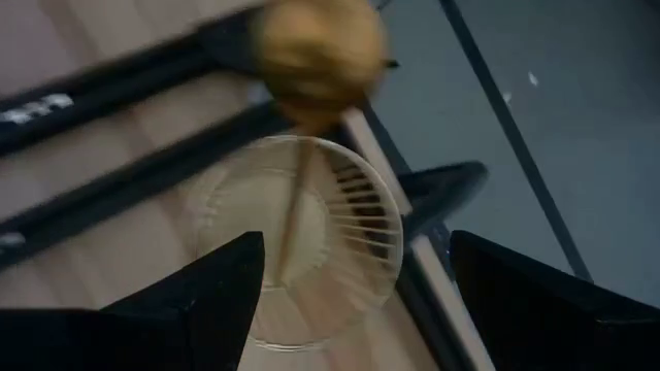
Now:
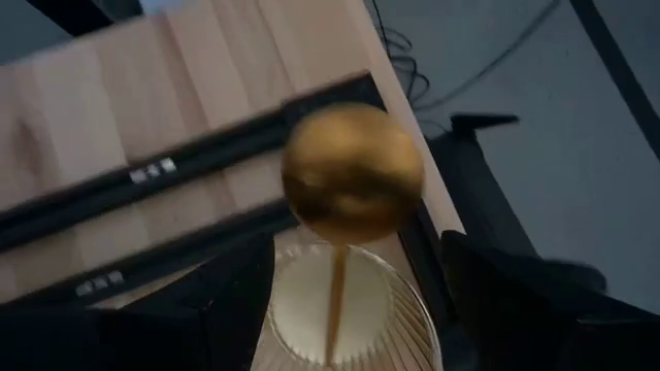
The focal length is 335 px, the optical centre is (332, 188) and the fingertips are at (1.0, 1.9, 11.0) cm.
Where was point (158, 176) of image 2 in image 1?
[49, 114]
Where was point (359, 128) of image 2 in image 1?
[324, 14]
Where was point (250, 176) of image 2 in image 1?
[166, 111]
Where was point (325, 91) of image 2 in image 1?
[236, 15]
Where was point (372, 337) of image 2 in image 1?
[318, 246]
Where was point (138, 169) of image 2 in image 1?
[17, 107]
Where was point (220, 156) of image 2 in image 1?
[128, 87]
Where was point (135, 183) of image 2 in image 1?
[18, 124]
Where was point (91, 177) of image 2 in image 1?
out of view
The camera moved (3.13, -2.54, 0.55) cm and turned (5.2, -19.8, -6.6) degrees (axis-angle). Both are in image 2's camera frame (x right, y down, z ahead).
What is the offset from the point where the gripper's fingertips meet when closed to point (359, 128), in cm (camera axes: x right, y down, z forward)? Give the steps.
Match in image 1: (324, 14)
Lens distortion: small
Without the rotation = (324, 14) rotated by (-5.2, 19.8, 6.6) degrees = (461, 49)
Shift in x = 461 - 359 = 102 px
Pixels from centre = 461 - 332 = 129 px
Depth = (focal length * move right - pixels from centre * move ahead) / shift = (335 * 3.13 - 129 * 0.55) / 102 = (1048.55 - 70.95) / 102 = 977.6 / 102 = 9.6 cm
Right of the camera = (x - centre x) * depth / focal length = (359 - 332) * 9.6 / 335 = 0.8 cm
Down from the camera = (y - centre y) * depth / focal length = (128 - 188) * 9.6 / 335 = -1.7 cm
Offset = (right, down, depth) - fingertips = (0.8, -1.7, 9.6) - (1.0, 1.9, 11.0) = (-0.2, -3.6, -1.4) cm
Between the fingers? no
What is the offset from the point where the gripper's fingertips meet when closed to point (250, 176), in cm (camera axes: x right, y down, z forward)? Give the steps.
Match in image 1: (166, 111)
Lens distortion: small
Without the rotation = (166, 111) rotated by (-5.2, 19.8, 6.6) degrees = (302, 138)
Shift in x = 302 - 250 = 52 px
Pixels from centre = 302 - 332 = -30 px
Depth = (focal length * move right - pixels from centre * move ahead) / shift = (335 * 3.13 - (-30) * 0.55) / 52 = (1048.55 - (-16.5)) / 52 = 1065.05 / 52 = 20.5 cm
Right of the camera = (x - centre x) * depth / focal length = (250 - 332) * 20.5 / 335 = -5.0 cm
Down from the camera = (y - centre y) * depth / focal length = (176 - 188) * 20.5 / 335 = -0.7 cm
Offset = (right, down, depth) - fingertips = (-5.0, -0.7, 20.5) - (1.0, 1.9, 11.0) = (-6.0, -2.6, 9.5) cm
Between the fingers? no
